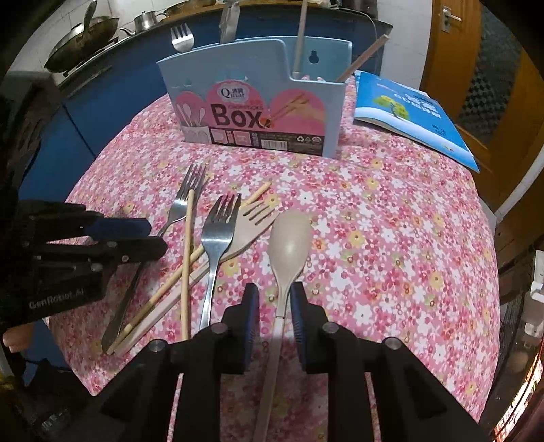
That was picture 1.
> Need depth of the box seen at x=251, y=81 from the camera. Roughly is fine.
14cm
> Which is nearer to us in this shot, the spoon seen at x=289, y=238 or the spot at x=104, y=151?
the spoon seen at x=289, y=238
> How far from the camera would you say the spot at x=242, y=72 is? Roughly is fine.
13cm
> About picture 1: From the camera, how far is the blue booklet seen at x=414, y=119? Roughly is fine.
22cm
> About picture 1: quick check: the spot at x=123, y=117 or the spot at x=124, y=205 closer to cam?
the spot at x=124, y=205
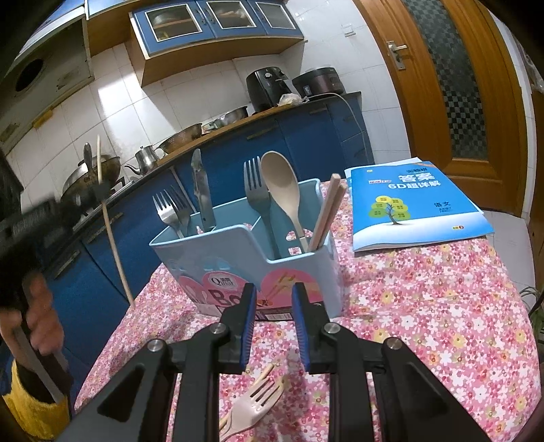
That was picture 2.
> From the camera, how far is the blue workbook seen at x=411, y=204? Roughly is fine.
25cm
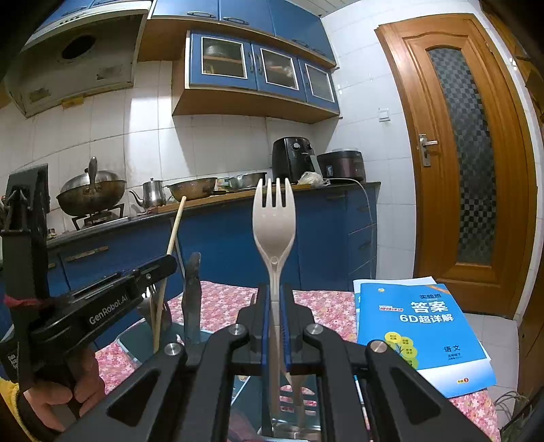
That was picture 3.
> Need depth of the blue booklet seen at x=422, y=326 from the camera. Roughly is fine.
23cm
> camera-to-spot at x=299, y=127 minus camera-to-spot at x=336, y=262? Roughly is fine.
40cm
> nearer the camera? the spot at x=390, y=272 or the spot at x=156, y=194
the spot at x=156, y=194
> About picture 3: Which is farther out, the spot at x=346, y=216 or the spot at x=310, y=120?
the spot at x=310, y=120
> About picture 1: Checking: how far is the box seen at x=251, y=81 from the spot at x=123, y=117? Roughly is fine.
57cm
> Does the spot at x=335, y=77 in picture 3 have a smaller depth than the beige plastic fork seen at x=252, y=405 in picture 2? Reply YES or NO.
NO
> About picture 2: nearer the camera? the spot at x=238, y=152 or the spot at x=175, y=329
the spot at x=175, y=329
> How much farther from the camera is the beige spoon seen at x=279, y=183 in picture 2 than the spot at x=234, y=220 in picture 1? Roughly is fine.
3cm
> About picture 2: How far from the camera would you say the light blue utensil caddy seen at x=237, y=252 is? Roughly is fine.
16cm
